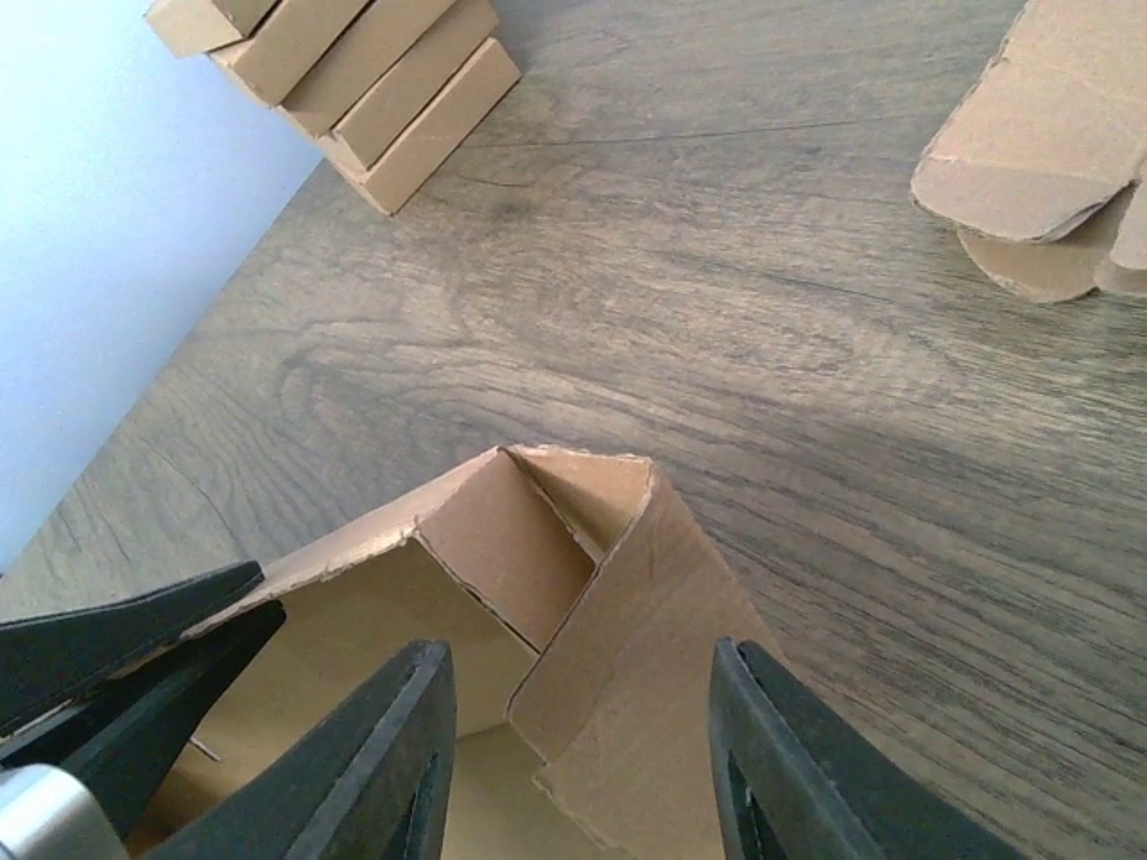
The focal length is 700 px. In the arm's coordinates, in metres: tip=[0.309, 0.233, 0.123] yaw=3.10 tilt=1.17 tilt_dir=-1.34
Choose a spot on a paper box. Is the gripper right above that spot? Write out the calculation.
Paper box: at (1033, 169)
Going straight down, the gripper lands at: (824, 807)
Gap right in the image ≈ 0.104 m
Gap up in the image ≈ 0.162 m
Image right, in the arm's axes = (cos(yaw), sin(yaw)) = (cos(3.10), sin(3.10)) = (-0.999, 0.042)
Image up, in the arm's axes = (-sin(yaw), cos(yaw)) = (-0.042, -0.999)
Move = gap right × image right + gap up × image up = 0.104 × (-0.999, 0.042) + 0.162 × (-0.042, -0.999) = (-0.111, -0.157) m
Goal = tip + move = (0.309, 0.233) + (-0.111, -0.157) = (0.198, 0.076) m
Length of the move = √((-0.111)² + (-0.157)²) = 0.192 m
Lined up (within 0.02 m)? 0.192 ≥ 0.02, so no
